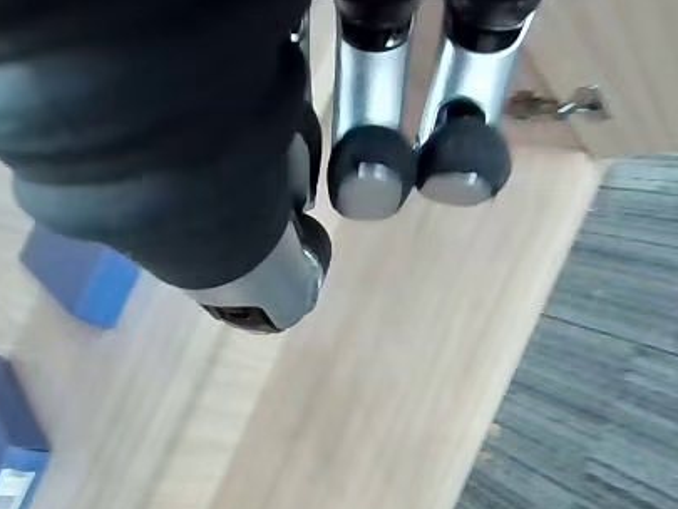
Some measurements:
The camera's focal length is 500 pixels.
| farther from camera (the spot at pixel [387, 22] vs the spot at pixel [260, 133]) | The spot at pixel [387, 22]. |
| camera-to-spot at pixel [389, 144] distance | 0.122 m. |
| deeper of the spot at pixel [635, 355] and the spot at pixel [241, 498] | The spot at pixel [241, 498]. |
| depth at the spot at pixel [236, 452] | 0.794 m. |
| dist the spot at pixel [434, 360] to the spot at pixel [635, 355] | 0.218 m. |
